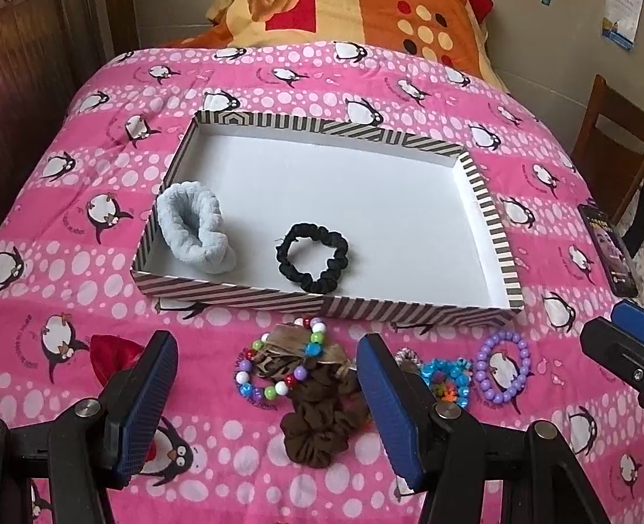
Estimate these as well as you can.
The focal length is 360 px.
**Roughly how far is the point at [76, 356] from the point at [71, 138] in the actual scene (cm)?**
29.1 centimetres.

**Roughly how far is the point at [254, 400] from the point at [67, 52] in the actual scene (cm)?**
71.2 centimetres.

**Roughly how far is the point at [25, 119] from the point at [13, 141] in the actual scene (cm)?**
4.9 centimetres.

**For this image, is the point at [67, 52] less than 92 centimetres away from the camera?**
Yes.

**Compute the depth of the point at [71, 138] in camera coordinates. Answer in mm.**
349 millimetres.

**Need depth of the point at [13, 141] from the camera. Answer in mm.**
403 millimetres.

